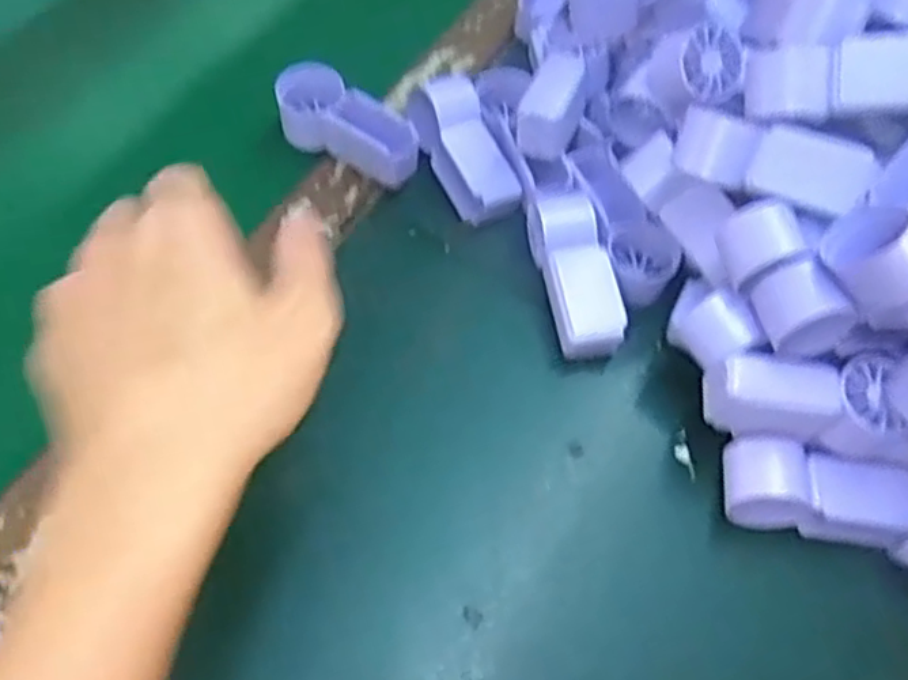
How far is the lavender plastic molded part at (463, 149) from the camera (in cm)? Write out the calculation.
Endpoints: (430, 81), (496, 218)
Physical size ≈ 9.0 cm
Apparent size = sqrt((496 - 430)^2 + (218 - 81)^2) = 152 px
Focal length ≈ 880 px
Distance = focal length * physical size / apparent size = 880 * 9.0 / 152 = 52.1 cm
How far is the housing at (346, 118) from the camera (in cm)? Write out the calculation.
Endpoints: (274, 81), (411, 175)
Physical size ≈ 9.9 cm
Apparent size = sqrt((411 - 274)^2 + (175 - 81)^2) = 166 px
Distance = focal length * physical size / apparent size = 880 * 9.9 / 166 = 52.5 cm
